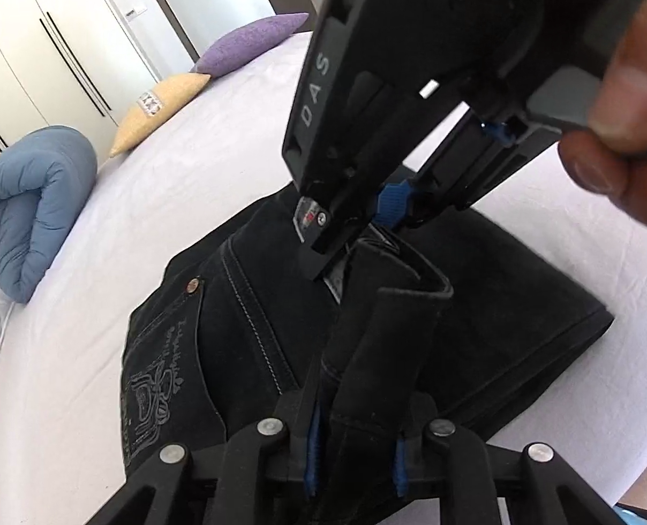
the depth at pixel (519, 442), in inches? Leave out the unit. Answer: 4.2
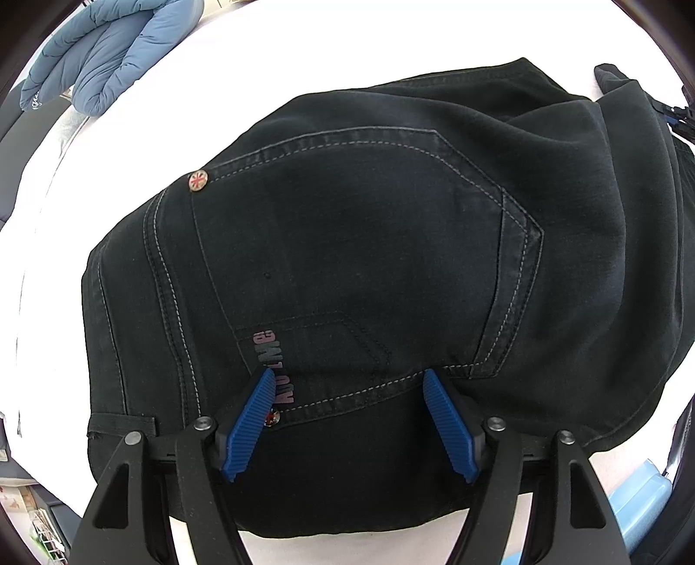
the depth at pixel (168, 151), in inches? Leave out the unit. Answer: 8.0
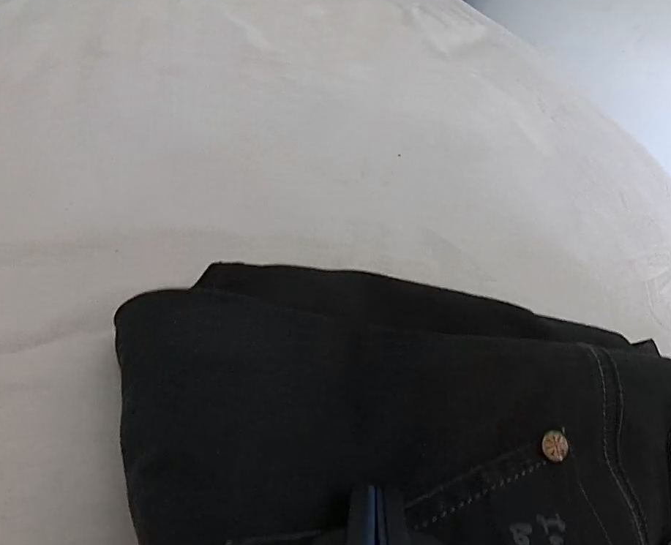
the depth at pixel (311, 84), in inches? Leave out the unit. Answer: 11.4
